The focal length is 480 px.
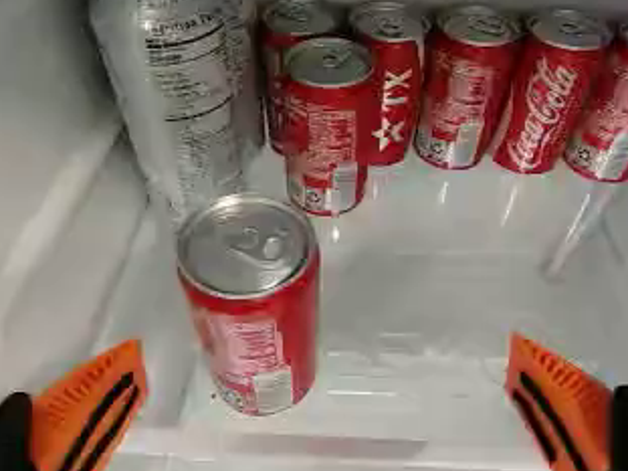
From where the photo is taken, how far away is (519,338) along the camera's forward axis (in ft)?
0.560

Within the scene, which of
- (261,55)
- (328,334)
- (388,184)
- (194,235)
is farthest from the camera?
(328,334)

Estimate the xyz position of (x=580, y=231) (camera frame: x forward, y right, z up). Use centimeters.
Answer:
(44.8, 25.3, 0.3)

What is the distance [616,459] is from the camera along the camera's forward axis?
114mm

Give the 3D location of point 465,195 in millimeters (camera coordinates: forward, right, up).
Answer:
(416, 132, 34)

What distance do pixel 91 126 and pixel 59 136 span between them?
0.030 metres

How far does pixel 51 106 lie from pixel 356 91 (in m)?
0.152

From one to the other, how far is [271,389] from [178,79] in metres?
0.155

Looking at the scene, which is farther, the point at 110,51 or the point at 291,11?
the point at 291,11

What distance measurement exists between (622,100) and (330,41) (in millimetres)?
194

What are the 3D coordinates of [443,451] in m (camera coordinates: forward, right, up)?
(0.226, 0.062, -0.104)

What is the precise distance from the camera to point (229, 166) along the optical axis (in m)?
0.292

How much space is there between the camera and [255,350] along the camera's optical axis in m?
0.191

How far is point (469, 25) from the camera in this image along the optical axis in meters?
0.308

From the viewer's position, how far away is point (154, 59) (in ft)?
0.754

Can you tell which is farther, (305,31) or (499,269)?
(499,269)

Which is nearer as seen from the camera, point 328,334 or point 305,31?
point 305,31

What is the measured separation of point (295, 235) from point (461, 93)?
19.6 cm

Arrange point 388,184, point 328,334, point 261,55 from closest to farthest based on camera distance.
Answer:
point 261,55
point 388,184
point 328,334

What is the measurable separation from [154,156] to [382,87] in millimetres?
151

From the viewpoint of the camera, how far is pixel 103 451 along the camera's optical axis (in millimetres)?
152

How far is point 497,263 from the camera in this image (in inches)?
19.20

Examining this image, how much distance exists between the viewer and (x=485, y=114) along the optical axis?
33.1 centimetres
